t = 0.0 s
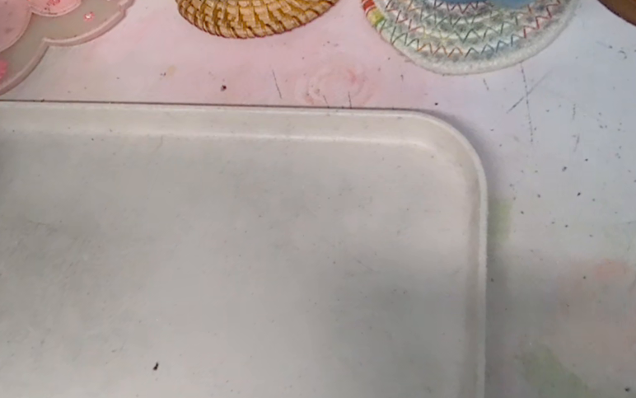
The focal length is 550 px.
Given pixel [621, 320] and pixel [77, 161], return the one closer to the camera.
Of pixel [621, 320] and pixel [77, 161], the one in front from the camera's view is pixel [621, 320].
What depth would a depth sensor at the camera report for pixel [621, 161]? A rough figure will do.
Pixel [621, 161] lies at roughly 24 cm from the camera.
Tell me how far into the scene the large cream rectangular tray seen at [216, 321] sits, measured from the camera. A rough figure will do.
The photo places the large cream rectangular tray seen at [216, 321] at a depth of 23 cm.
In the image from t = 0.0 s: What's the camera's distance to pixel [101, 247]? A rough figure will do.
By my estimate, pixel [101, 247] is 26 cm from the camera.
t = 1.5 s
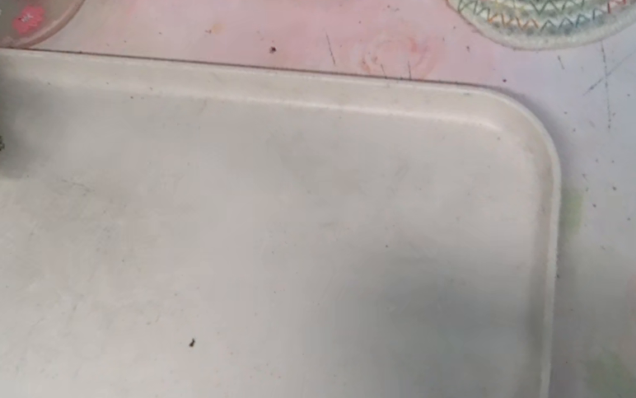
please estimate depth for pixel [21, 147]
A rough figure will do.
The estimated depth of pixel [21, 147] from the camera is 27 cm.
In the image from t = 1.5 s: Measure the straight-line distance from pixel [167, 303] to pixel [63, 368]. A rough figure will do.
The distance of pixel [167, 303] from pixel [63, 368] is about 5 cm.
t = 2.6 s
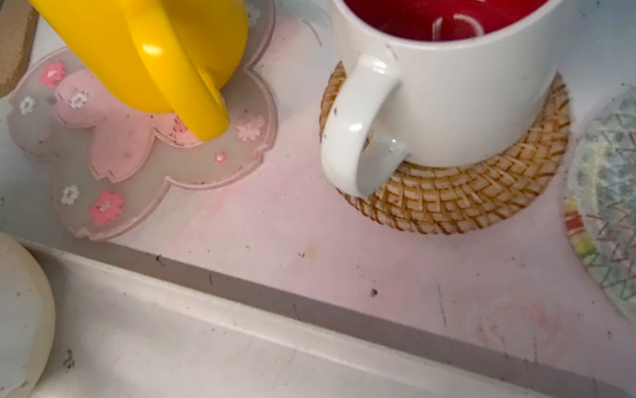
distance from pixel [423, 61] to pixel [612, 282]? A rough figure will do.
In the real scene, pixel [423, 61] and pixel [612, 282] are separated by 11 cm, point to point.
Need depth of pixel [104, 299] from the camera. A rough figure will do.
From where the picture was taken, pixel [104, 299] is about 25 cm away.
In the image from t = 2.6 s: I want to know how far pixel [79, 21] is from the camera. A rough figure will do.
The depth of pixel [79, 21] is 21 cm.
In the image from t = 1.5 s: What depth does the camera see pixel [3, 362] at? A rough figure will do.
Looking through the camera, pixel [3, 362] is about 22 cm away.
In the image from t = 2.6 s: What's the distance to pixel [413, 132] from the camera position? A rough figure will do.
In camera coordinates, pixel [413, 132] has a depth of 21 cm.
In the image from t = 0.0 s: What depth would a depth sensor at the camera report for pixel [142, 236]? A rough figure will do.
Pixel [142, 236] has a depth from the camera of 26 cm.
